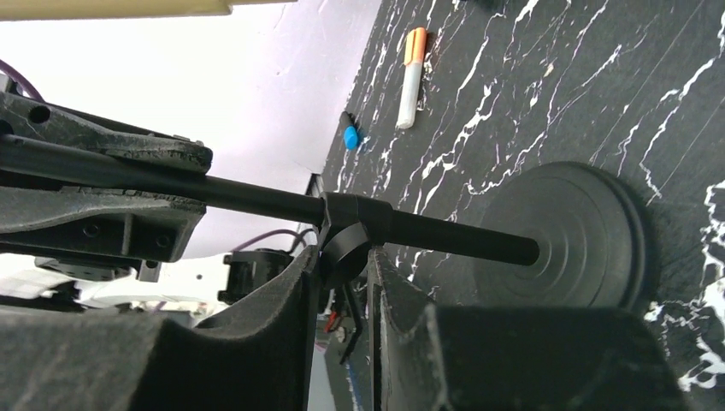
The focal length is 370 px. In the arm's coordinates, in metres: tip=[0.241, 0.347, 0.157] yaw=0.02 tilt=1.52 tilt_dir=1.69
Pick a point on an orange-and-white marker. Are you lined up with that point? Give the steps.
Orange-and-white marker: pixel (416, 36)
Going straight down, the gripper lands at: (343, 253)
Gap right in the image: about -0.068 m (measured in the arm's xy plane; from this camera angle, the point appears right of the landing spot)
Gap up in the image: about 0.330 m
Image right, in the arm's axes = (cos(yaw), sin(yaw)) = (cos(0.02), sin(0.02)) = (1.000, 0.020)
Image up, in the arm's axes = (-sin(yaw), cos(yaw)) = (-0.020, 1.000)
Move = gap right * image right + gap up * image up = -0.068 * (1.000, 0.020) + 0.330 * (-0.020, 1.000) = (-0.075, 0.329) m
Goal = tip + move = (0.241, 0.347) + (-0.075, 0.329) = (0.166, 0.676) m
Distance to move = sqrt((-0.075)^2 + 0.329^2) = 0.337 m
Lined up (within 0.02 m)? 0.337 >= 0.02, so no
